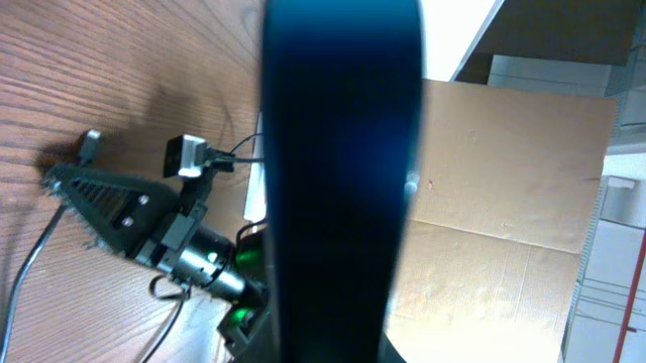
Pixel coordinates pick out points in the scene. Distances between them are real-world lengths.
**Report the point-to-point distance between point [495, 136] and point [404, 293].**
51.0 centimetres

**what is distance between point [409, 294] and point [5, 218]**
91.4 centimetres

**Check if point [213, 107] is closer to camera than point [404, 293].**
yep

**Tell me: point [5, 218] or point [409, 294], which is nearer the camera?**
point [5, 218]

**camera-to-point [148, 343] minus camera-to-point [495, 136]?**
-47.1 centimetres

